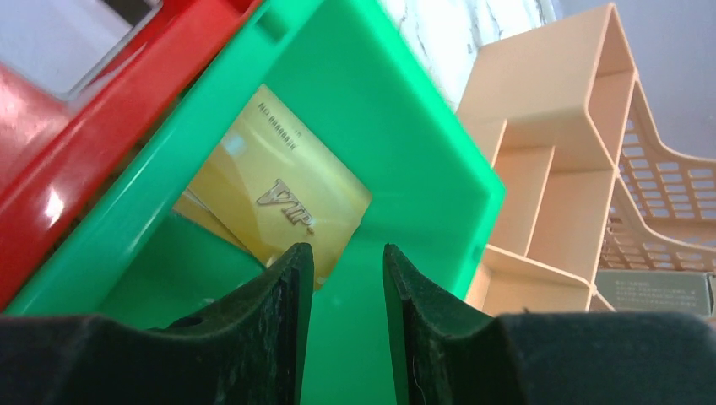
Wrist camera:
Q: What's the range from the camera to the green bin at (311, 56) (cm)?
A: 13.0 cm
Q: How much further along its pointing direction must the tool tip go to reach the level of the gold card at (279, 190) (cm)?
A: 3.3 cm
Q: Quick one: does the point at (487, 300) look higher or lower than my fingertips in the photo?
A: Lower
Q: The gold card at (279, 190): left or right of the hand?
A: Left
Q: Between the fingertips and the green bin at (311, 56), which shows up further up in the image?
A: The green bin at (311, 56)
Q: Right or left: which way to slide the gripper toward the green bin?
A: Left
